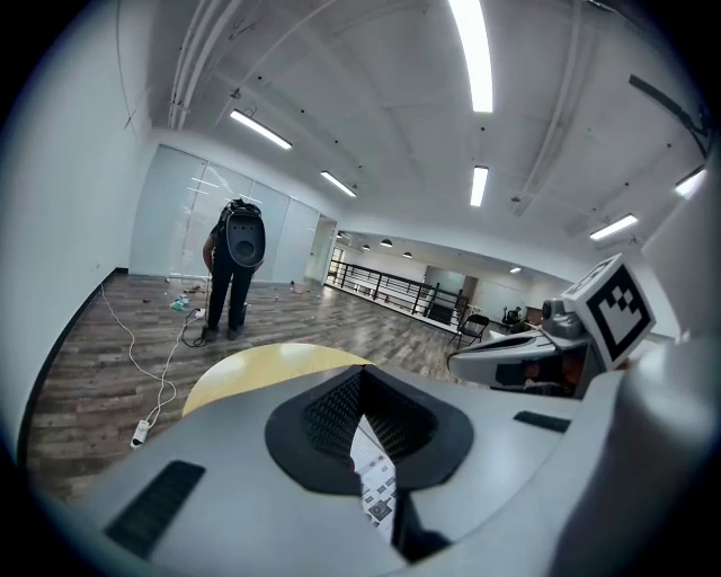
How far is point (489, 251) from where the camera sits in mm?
3366

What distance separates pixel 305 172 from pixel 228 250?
3.813 metres

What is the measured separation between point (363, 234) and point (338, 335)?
3.661m

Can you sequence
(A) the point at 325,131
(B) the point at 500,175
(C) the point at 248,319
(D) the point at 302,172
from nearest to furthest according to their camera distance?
(C) the point at 248,319 → (B) the point at 500,175 → (A) the point at 325,131 → (D) the point at 302,172

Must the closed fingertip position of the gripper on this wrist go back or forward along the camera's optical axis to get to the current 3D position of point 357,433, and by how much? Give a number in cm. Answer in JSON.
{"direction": "forward", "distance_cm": 15.9}

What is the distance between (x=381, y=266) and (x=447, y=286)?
2066 millimetres

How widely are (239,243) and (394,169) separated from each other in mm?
3667

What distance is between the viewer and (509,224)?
10.033ft

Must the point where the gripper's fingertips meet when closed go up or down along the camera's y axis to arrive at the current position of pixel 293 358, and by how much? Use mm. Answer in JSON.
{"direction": "down", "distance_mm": 172}

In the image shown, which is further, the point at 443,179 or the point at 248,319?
the point at 443,179

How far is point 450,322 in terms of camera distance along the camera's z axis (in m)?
3.815

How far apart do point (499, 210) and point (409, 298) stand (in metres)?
3.167

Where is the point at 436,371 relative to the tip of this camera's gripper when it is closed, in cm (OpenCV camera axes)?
(94.8, 102.9, 180.6)

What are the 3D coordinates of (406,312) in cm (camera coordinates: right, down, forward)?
(119.9, 71.1, 438.8)

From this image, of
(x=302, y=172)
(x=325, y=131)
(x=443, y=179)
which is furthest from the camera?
(x=302, y=172)

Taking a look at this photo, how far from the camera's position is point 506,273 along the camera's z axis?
12.773ft

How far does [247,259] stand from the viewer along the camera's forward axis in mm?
1173

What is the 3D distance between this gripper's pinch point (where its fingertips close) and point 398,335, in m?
2.982

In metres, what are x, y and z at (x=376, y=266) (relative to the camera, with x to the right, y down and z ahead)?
(0.496, -0.606, 5.240)

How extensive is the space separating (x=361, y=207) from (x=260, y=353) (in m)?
5.164

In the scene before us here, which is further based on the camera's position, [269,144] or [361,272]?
[361,272]

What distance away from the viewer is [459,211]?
360.0 cm

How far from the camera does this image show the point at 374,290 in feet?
16.215

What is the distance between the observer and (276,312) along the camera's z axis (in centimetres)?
244.0

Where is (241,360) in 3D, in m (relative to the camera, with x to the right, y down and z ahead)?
(-0.326, 0.203, 0.388)

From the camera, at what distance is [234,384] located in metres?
0.302

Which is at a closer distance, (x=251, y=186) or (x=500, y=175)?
(x=500, y=175)
